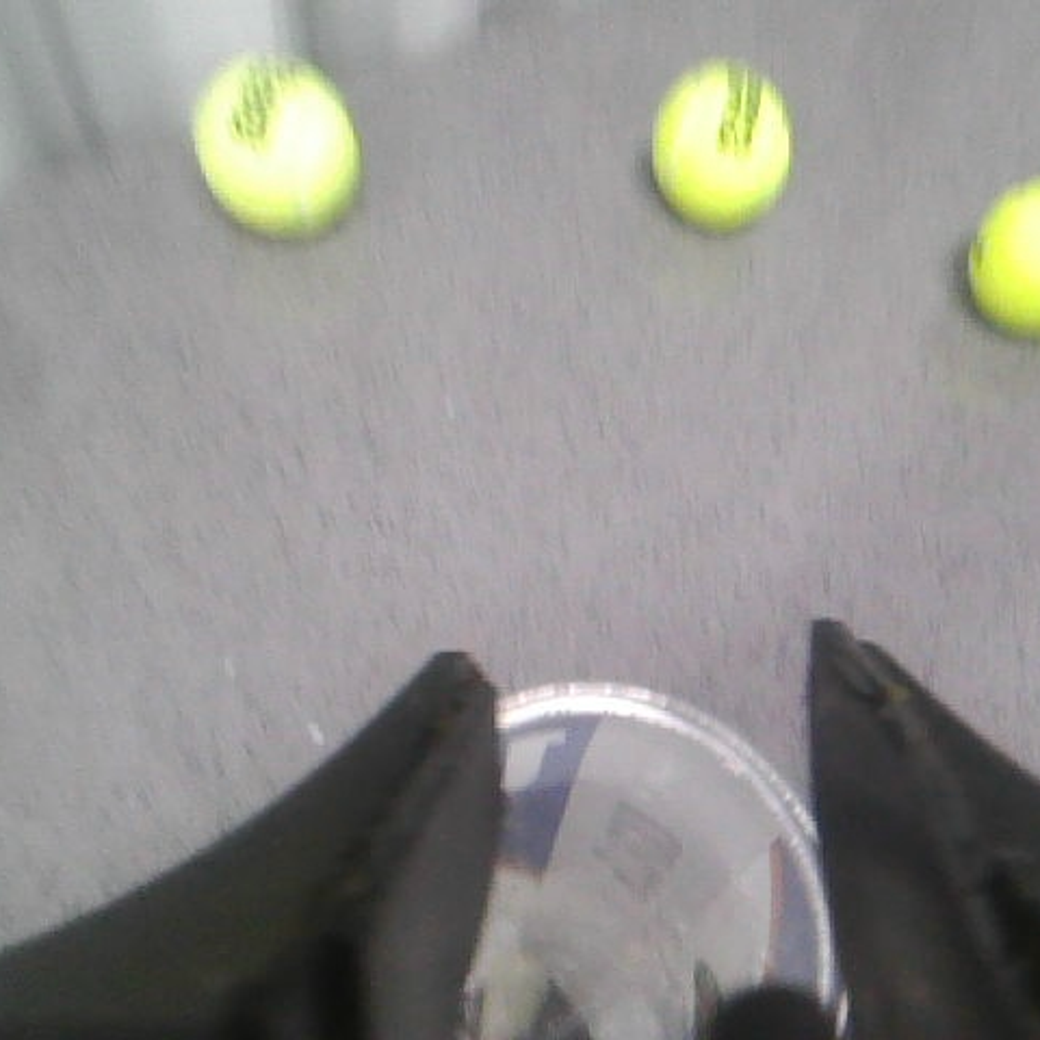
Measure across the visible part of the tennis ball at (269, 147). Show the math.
True span ≈ 6.6 cm
Edge pixels: (196, 147), (358, 147)
Span in the image = 358 - 196 = 162 px
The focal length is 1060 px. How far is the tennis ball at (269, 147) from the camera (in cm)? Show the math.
Distance from the camera = focal length * true span / span in the image = 1060 * 6.6 / 162 = 43.2 cm
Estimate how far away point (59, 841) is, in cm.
34.3
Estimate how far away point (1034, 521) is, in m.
0.463
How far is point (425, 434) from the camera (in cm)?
43.9
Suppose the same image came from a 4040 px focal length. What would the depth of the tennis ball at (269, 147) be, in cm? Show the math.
Distance from the camera = focal length * true span / span in the image = 4040 * 6.6 / 162 = 164.6 cm
